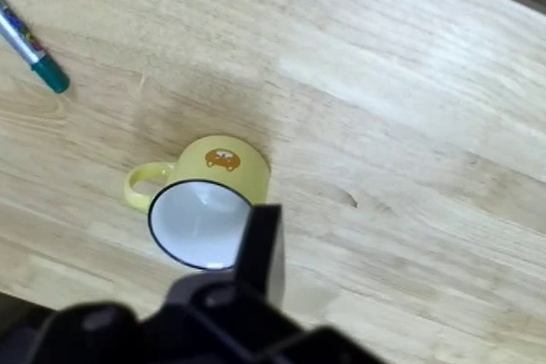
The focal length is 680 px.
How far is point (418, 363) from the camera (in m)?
0.76
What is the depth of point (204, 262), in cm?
59.4
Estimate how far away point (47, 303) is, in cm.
75.0
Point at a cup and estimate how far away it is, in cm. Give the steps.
Location: (216, 177)
Opposite edges: (165, 251), (221, 135)
Apparent size = sqrt((221 - 165)**2 + (251 - 135)**2) = 129 px
True size ~ 11.1 cm
Distance from the camera = focal length * true size / apparent size = 680 * 11.1 / 129 = 58.5 cm
